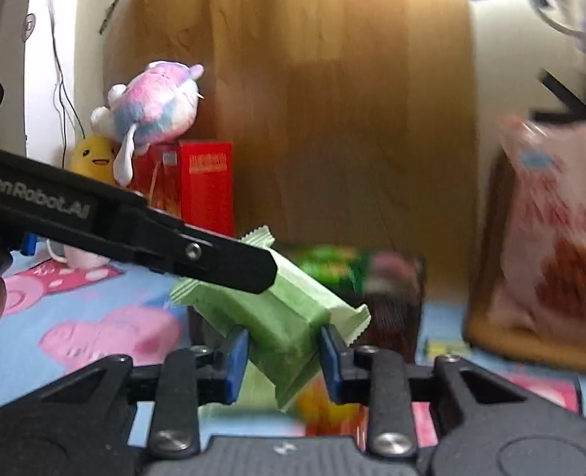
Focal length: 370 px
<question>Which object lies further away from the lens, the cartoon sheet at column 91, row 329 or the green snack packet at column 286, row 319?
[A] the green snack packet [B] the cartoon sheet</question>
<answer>B</answer>
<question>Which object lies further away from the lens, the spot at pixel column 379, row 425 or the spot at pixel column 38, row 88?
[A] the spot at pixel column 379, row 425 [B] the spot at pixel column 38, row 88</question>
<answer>B</answer>
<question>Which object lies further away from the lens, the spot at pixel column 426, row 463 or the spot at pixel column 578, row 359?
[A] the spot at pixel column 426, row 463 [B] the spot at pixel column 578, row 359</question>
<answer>B</answer>
